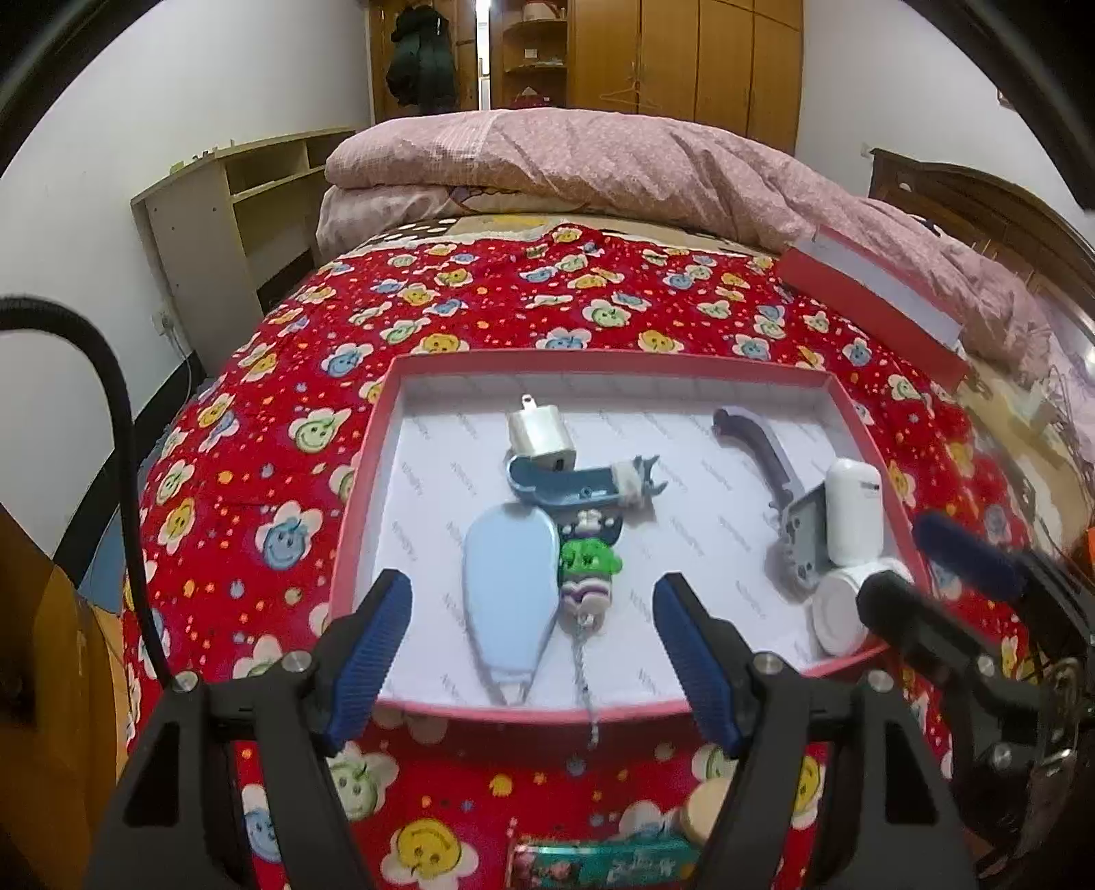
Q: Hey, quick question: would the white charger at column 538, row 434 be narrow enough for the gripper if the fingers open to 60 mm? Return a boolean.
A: True
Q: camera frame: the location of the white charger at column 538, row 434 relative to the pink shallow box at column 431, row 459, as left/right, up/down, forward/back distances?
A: 55 mm right, then 11 mm up, then 22 mm back.
